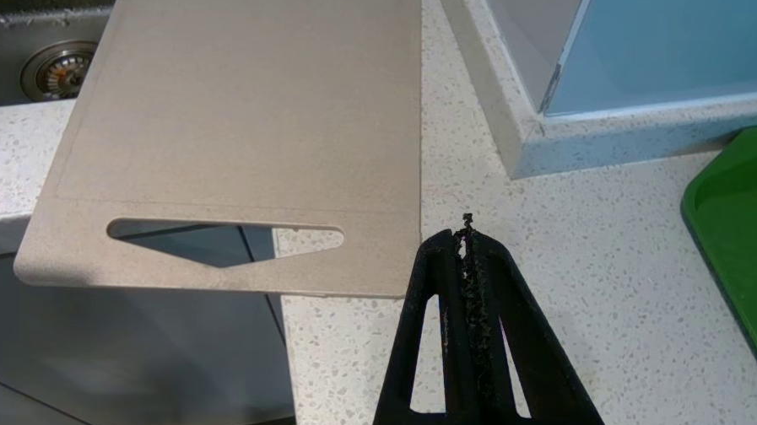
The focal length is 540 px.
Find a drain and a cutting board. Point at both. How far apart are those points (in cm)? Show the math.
Drain: pixel (56, 69), depth ~ 68.8 cm
Cutting board: pixel (244, 126), depth ~ 40.4 cm
Offset in the image plane ~ 36.0 cm
Depth offset = 68.8 - 40.4 = 28.4 cm
Total distance = sqrt(offset in the image plane**2 + depth offset**2) = sqrt(36.0**2 + 28.4**2) = 45.9 cm
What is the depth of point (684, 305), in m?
0.383
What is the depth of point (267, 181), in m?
0.384
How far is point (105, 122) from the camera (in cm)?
39.3
